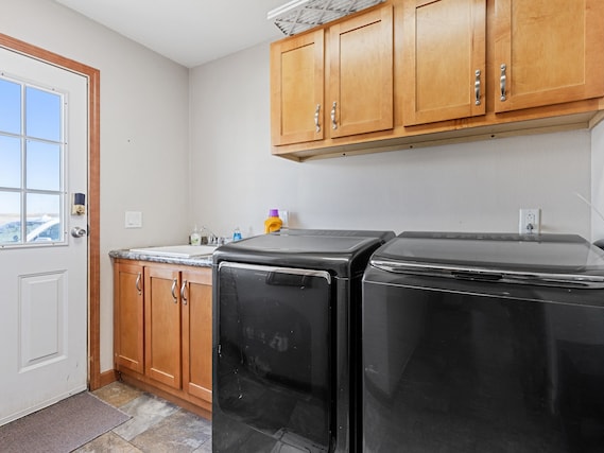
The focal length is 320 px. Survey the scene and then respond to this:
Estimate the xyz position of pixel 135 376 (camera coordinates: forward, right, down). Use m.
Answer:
(2.16, -1.12, 1.01)

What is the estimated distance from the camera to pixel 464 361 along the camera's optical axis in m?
0.90

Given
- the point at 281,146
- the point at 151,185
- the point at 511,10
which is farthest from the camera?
the point at 151,185

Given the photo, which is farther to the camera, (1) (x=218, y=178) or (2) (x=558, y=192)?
(1) (x=218, y=178)

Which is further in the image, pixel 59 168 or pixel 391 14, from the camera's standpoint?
pixel 59 168

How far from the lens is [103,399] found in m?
2.05

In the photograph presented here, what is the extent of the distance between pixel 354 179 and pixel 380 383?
124 centimetres

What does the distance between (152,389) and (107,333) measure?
20.1 inches

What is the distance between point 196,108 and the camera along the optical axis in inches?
108

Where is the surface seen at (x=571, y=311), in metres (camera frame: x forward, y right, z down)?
(0.79, 0.67, 0.21)

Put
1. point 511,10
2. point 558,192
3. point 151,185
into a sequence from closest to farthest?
point 511,10
point 558,192
point 151,185

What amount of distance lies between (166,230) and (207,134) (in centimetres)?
87

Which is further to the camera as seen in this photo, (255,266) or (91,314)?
(91,314)

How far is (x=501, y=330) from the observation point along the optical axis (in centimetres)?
85

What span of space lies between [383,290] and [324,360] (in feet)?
1.19

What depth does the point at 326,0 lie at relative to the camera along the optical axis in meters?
1.56

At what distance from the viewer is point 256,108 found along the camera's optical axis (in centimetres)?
239

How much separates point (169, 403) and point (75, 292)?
3.06 ft

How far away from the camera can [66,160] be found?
203cm

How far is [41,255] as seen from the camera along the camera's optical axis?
76.1 inches

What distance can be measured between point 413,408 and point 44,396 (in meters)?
2.17

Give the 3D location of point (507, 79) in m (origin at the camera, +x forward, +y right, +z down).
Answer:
(1.26, 0.82, -0.59)

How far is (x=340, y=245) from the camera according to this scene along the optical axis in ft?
4.35
